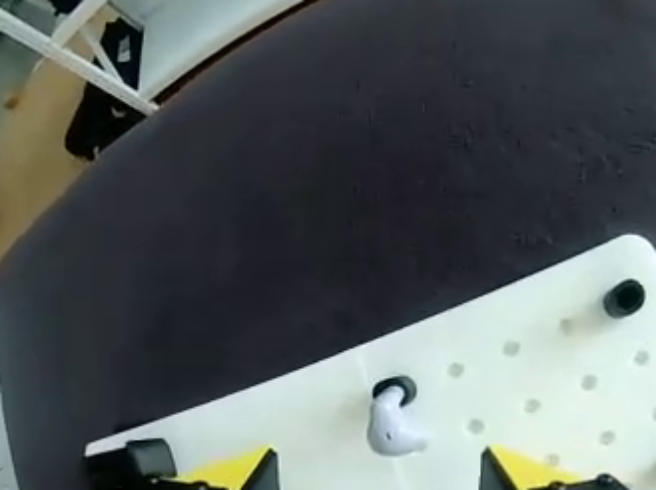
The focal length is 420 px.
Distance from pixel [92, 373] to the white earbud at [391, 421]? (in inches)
8.1 inches.
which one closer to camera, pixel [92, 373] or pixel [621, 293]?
Pixel [621, 293].
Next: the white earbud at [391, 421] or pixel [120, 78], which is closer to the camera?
The white earbud at [391, 421].
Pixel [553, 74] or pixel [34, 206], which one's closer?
Pixel [553, 74].
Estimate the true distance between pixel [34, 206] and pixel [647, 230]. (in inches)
98.3 inches.
